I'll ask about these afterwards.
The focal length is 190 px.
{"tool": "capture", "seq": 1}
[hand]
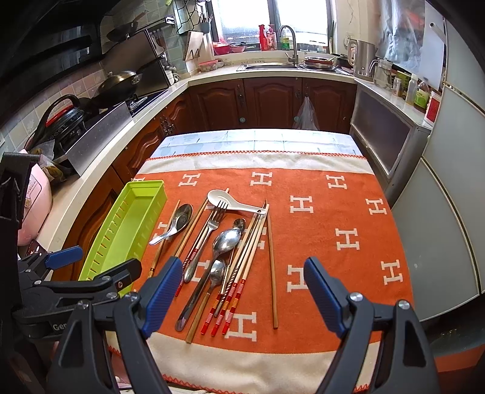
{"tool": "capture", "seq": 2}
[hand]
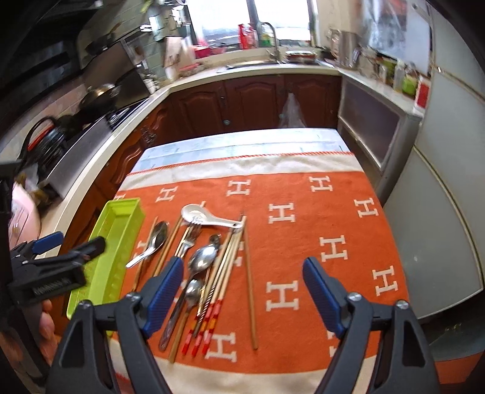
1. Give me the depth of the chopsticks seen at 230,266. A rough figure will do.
Around 0.28 m
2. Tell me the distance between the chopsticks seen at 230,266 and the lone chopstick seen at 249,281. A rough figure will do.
Around 0.04 m
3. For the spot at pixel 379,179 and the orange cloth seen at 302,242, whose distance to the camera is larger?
The spot at pixel 379,179
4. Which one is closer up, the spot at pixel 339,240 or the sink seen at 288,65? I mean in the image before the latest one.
The spot at pixel 339,240
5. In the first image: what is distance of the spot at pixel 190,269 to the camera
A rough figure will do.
Around 0.28 m
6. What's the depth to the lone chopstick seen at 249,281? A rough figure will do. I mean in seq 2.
Around 0.26 m
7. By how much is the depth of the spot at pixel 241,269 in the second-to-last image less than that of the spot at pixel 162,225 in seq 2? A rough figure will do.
0.06 m
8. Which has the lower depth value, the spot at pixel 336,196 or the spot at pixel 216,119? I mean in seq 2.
The spot at pixel 336,196
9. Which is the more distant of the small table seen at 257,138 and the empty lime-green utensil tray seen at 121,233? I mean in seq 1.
The small table
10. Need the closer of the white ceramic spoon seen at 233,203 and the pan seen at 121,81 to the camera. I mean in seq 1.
The white ceramic spoon
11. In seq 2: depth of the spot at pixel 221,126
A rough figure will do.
Around 1.14 m
